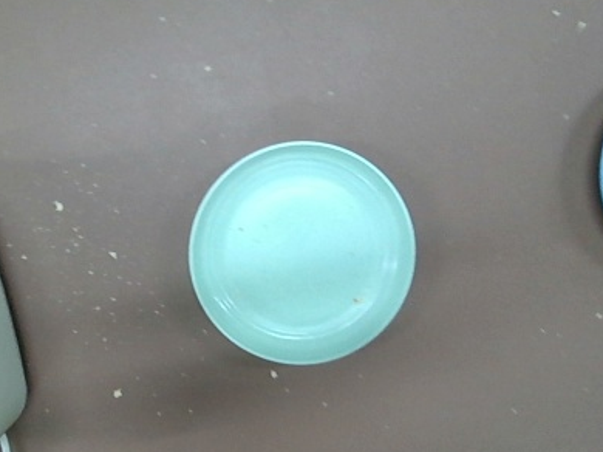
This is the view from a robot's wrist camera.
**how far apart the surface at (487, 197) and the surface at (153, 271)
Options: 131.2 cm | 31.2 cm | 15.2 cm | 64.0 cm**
31.2 cm

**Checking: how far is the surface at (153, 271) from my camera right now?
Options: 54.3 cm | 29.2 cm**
54.3 cm

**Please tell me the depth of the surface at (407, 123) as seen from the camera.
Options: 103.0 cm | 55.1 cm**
55.1 cm

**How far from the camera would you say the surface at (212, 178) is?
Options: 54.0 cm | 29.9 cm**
54.0 cm

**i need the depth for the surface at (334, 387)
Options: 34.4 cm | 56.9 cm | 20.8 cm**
56.9 cm

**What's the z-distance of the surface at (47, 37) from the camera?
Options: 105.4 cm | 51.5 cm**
51.5 cm

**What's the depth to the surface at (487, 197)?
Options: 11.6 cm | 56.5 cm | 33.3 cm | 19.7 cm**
56.5 cm

